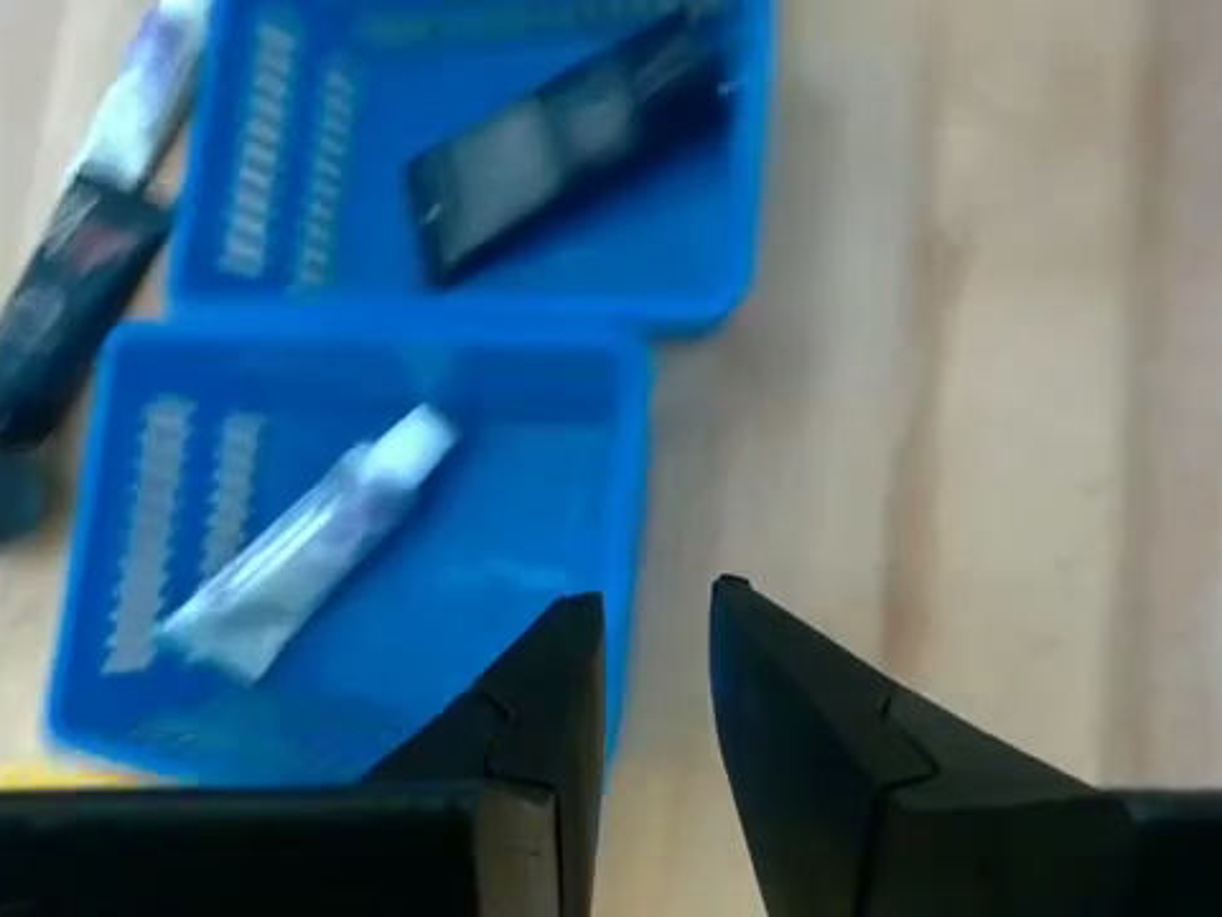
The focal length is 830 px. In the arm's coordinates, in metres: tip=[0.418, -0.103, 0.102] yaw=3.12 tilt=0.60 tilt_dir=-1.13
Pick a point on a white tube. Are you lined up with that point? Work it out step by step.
White tube: pixel (299, 548)
Where the gripper would land, going straight down: (738, 612)
Error right in the picture ~ -0.117 m
Error up in the picture ~ 0.018 m
Picture right, in the arm's axes = (cos(yaw), sin(yaw)) = (cos(3.12), sin(3.12)) = (-1.000, 0.022)
Picture up, in the arm's axes = (-sin(yaw), cos(yaw)) = (-0.022, -1.000)
Move = error right * picture right + error up * picture up = -0.117 * (-1.000, 0.022) + 0.018 * (-0.022, -1.000) = (0.117, -0.021) m
New position = tip + move = (0.418, -0.103) + (0.117, -0.021) = (0.535, -0.124) m
Distance to move = sqrt(0.117**2 + (-0.021)**2) = 0.119 m
Lined up (within 0.02 m)? 0.119 >= 0.02, so no
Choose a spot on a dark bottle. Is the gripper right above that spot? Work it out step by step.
Dark bottle: pixel (566, 128)
Where the gripper would land, going straight down: (738, 612)
Error right in the picture ~ -0.037 m
Error up in the picture ~ 0.128 m
Picture right, in the arm's axes = (cos(yaw), sin(yaw)) = (cos(3.12), sin(3.12)) = (-1.000, 0.022)
Picture up, in the arm's axes = (-sin(yaw), cos(yaw)) = (-0.022, -1.000)
Move = error right * picture right + error up * picture up = -0.037 * (-1.000, 0.022) + 0.128 * (-0.022, -1.000) = (0.034, -0.129) m
New position = tip + move = (0.418, -0.103) + (0.034, -0.129) = (0.452, -0.232) m
Distance to move = sqrt(0.034**2 + (-0.129)**2) = 0.133 m
Lined up (within 0.02 m)? 0.133 >= 0.02, so no
